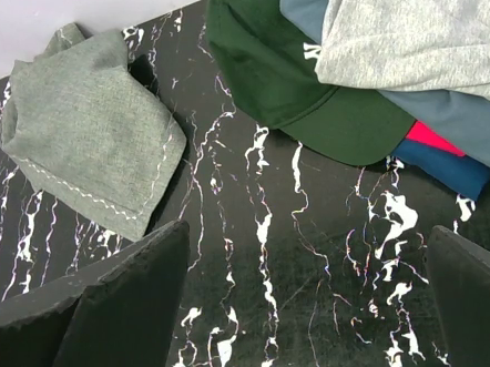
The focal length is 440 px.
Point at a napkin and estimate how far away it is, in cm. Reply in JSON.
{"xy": [87, 131], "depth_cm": 47.5}
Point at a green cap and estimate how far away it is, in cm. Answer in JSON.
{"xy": [291, 53], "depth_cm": 38.1}
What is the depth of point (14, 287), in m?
0.493
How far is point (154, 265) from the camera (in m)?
0.119
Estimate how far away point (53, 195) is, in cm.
53.2
